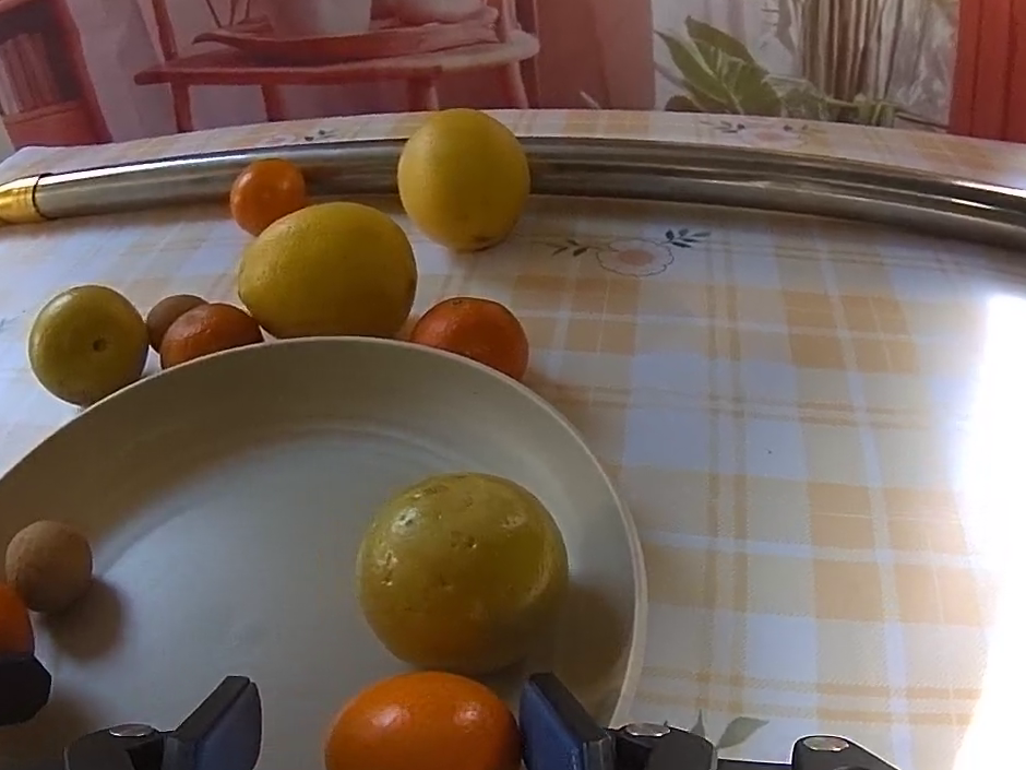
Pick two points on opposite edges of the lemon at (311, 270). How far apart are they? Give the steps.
Actual size ~ 6.3 cm
Endpoints: (238, 271), (416, 269)
Size in pixels = sqrt((416 - 238)**2 + (271 - 269)**2) = 178 px
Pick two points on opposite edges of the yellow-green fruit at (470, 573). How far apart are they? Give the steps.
Actual size ~ 4.7 cm
Endpoints: (357, 573), (568, 573)
Size in pixels = 568 - 357 = 211 px
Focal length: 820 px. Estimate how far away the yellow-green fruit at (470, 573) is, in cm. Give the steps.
Distance = focal length * actual size / size in pixels = 820 * 4.7 / 211 = 18.3 cm
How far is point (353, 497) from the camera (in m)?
0.236
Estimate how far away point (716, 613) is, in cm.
19.4
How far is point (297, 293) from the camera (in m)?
0.266
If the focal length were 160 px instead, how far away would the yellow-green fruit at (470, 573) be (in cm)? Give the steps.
Distance = focal length * actual size / size in pixels = 160 * 4.7 / 211 = 3.6 cm
